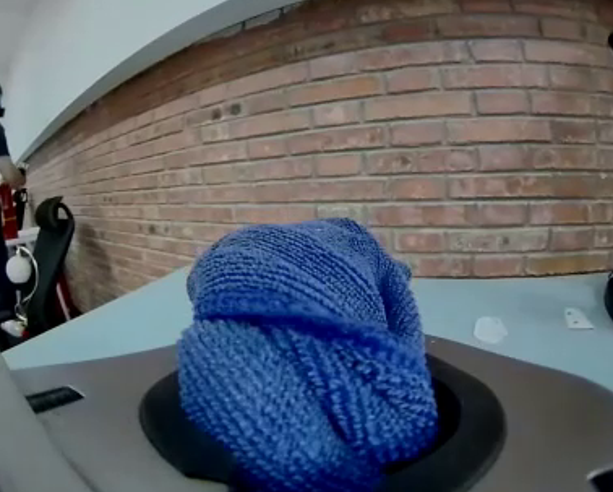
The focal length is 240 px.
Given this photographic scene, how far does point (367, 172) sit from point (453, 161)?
18.8 cm

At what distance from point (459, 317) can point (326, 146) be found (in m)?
0.442

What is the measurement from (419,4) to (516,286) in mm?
653

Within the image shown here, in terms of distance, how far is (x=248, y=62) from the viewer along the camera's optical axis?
0.534 m

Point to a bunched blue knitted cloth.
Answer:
(302,371)

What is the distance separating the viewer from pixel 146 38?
490 mm

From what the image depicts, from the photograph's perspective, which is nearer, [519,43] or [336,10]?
[519,43]

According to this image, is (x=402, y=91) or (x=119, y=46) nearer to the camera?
(x=402, y=91)

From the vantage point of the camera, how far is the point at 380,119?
0.462 meters

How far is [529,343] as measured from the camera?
0.905ft

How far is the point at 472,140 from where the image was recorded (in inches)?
15.90

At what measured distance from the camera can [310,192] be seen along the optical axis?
1.895 feet

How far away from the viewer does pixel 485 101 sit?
1.202 ft

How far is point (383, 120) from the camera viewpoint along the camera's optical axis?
0.463 meters

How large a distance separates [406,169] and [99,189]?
1371mm

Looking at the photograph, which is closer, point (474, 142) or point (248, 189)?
point (474, 142)

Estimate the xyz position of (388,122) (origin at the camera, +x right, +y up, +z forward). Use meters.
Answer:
(0.175, 0.261, 0.460)

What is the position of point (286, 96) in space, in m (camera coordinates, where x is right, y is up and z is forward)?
(-0.055, 0.361, 0.526)
